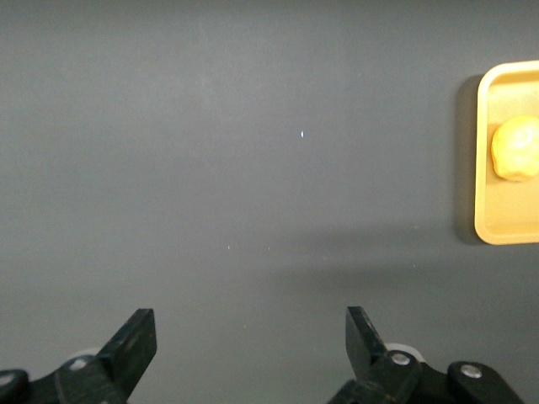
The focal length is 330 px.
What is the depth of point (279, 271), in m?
0.543
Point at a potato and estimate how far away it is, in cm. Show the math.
Location: (515, 147)
Edge pixels: (514, 117), (514, 181)
Size in pixels = 181 − 117 = 64 px
Real size ≈ 9.1 cm
Depth = focal length × real size ÷ size in pixels = 330 × 9.1 ÷ 64 = 46.9 cm
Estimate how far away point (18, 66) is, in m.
0.507
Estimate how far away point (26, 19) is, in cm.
49.6
